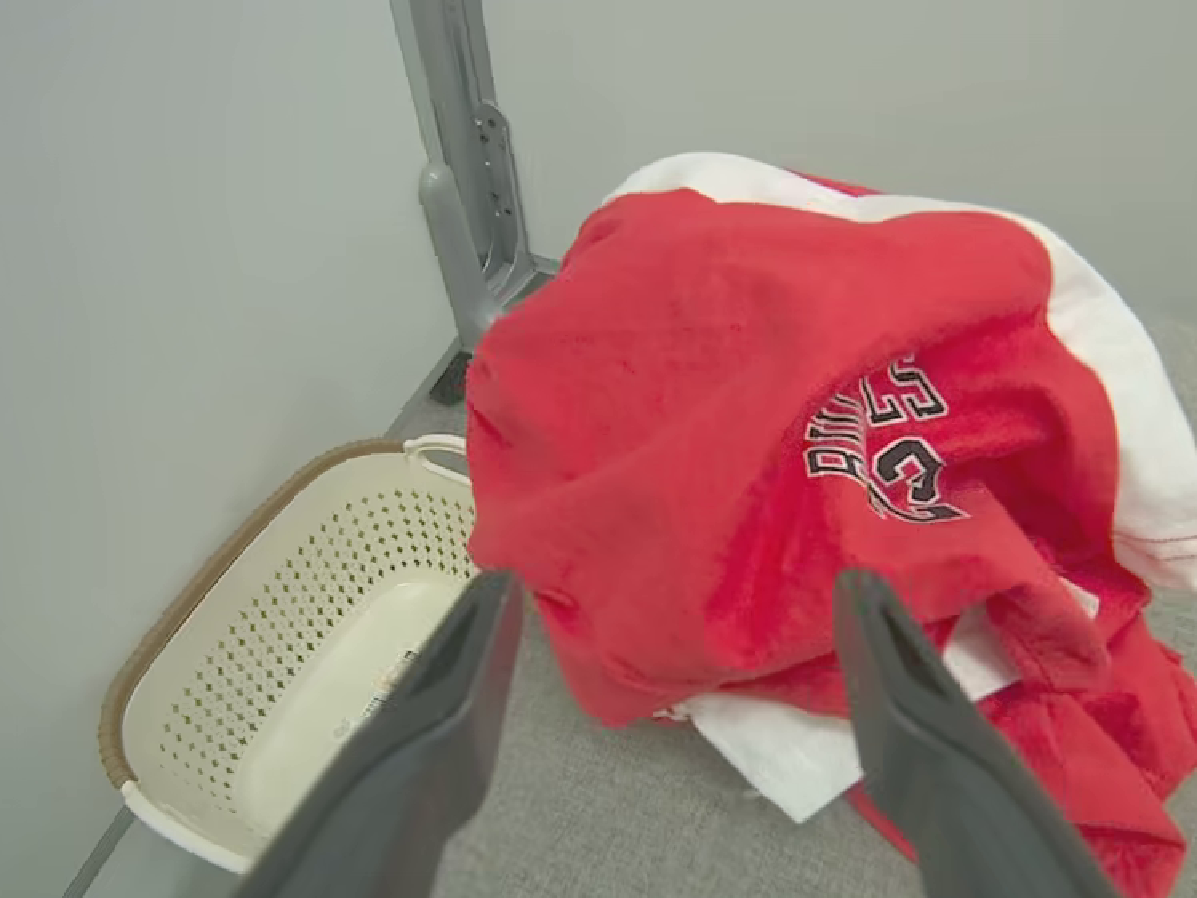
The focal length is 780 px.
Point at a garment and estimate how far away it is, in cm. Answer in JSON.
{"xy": [748, 399], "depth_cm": 18.3}
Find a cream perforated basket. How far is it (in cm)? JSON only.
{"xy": [268, 639], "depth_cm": 57.5}
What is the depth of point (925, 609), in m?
0.17
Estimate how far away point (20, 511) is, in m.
0.40
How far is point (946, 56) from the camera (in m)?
0.56
